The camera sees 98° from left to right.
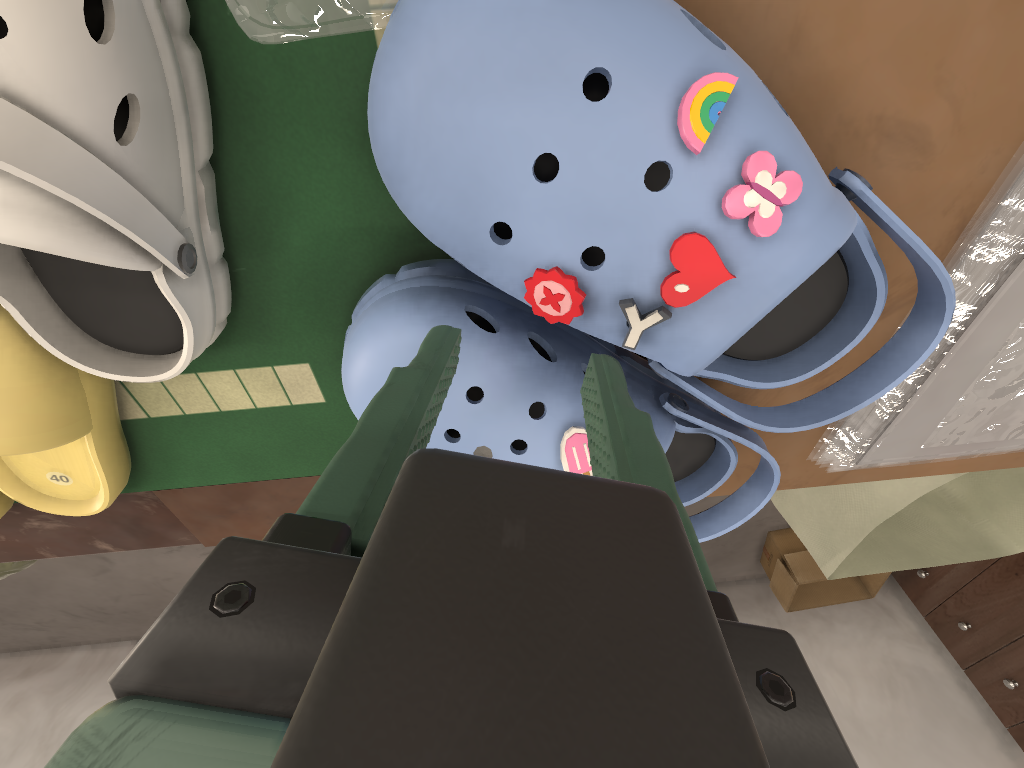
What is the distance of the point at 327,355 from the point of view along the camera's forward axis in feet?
1.00

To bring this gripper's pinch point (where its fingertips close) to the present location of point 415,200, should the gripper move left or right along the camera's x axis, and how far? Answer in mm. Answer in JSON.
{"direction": "left", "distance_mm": 42}

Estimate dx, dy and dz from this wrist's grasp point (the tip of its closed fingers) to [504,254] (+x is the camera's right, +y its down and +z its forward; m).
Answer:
(-0.007, -0.043, 0.012)

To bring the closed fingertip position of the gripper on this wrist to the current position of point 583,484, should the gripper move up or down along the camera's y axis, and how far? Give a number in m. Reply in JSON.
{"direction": "down", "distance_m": 0.020}

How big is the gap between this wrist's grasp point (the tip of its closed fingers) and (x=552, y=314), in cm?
3.3

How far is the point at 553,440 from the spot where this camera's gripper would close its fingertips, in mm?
78

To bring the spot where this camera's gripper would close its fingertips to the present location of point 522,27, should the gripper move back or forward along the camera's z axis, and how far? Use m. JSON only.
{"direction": "back", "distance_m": 0.028}

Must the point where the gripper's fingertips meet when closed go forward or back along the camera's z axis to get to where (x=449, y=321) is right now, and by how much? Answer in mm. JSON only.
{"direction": "forward", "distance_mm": 54}

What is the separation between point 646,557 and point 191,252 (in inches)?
9.39

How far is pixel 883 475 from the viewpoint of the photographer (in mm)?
447

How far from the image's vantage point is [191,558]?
1.79 m

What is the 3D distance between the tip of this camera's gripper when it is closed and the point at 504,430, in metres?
0.07

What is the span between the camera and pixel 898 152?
0.25 m

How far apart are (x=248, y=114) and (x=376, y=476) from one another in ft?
0.71

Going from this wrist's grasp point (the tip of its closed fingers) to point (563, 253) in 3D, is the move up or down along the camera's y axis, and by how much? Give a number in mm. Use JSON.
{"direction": "up", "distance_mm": 41}

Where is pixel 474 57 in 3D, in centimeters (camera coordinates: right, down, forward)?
(-1.2, -10.6, 14.5)

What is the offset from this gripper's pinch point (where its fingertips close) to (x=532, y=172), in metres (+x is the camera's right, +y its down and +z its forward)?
(0.003, -0.066, -0.010)

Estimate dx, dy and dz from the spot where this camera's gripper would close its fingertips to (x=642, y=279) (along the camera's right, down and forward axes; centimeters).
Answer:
(4.6, -3.1, 0.2)

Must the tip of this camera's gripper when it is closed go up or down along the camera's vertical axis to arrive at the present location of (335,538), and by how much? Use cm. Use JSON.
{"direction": "down", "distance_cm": 3.4}

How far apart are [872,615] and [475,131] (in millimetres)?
2871
